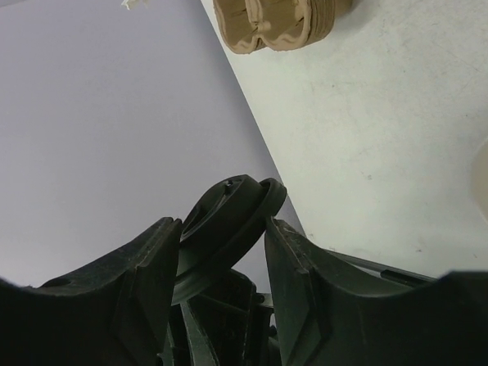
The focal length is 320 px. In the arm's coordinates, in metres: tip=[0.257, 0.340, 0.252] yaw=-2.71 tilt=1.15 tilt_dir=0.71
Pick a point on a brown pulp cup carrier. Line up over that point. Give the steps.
Brown pulp cup carrier: at (281, 11)
Spot straight below the gripper: (225, 205)
Offset right in the image ≈ -0.224 m (measured in the arm's xy plane; from this camera angle, the point appears right of the landing spot)
Offset up in the image ≈ -0.116 m (measured in the arm's xy plane; from this camera angle, the point appears above the landing spot)
Image right, in the arm's axes = (cos(yaw), sin(yaw)) = (cos(-2.71), sin(-2.71)) = (-0.908, -0.418)
Image up, in the arm's axes = (-sin(yaw), cos(yaw)) = (0.418, -0.908)
Move = offset right × image right + offset up × image up = -0.224 × (-0.908, -0.418) + (-0.116) × (0.418, -0.908) = (0.155, 0.199) m
Goal = tip + move = (0.257, 0.340) + (0.155, 0.199) = (0.412, 0.539) m
Distance to move = √(0.155² + 0.199²) = 0.252 m
Already lined up (within 0.02 m)? 0.252 ≥ 0.02, so no
